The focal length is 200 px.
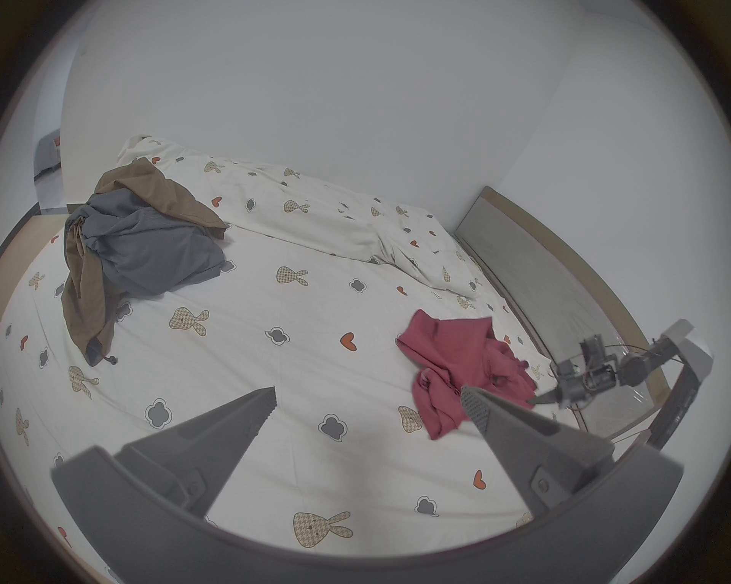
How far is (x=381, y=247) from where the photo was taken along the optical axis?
64.1 cm

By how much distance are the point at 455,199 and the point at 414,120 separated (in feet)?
1.868

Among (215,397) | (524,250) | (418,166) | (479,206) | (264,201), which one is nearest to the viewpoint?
(215,397)

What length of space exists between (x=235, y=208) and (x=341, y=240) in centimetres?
38.0

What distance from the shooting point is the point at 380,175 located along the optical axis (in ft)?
3.169

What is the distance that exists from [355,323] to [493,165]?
1.365 meters

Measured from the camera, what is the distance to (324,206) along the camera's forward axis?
2.091ft

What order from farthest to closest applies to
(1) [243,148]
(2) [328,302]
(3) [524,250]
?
(3) [524,250] > (1) [243,148] > (2) [328,302]

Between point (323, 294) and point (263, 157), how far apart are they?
2.701ft

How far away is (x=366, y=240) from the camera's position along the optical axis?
62.7 cm

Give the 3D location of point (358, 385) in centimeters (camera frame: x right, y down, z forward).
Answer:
(-1.2, 17.2, 34.8)

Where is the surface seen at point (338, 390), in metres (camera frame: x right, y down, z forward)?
(-0.046, 0.172, 0.326)

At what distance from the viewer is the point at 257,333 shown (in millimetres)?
340

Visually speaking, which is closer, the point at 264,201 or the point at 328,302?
the point at 328,302

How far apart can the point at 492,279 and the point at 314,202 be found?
3.319ft

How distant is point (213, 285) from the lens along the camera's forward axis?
14.39 inches

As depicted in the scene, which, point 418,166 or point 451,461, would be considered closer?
point 451,461

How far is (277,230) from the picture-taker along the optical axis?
567 millimetres

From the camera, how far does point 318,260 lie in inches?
22.03

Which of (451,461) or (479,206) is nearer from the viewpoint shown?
(451,461)

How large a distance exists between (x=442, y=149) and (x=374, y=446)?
1.299 metres

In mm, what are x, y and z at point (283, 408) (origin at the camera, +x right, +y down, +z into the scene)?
(-127, 181, 271)

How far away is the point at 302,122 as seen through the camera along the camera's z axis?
70.5 centimetres
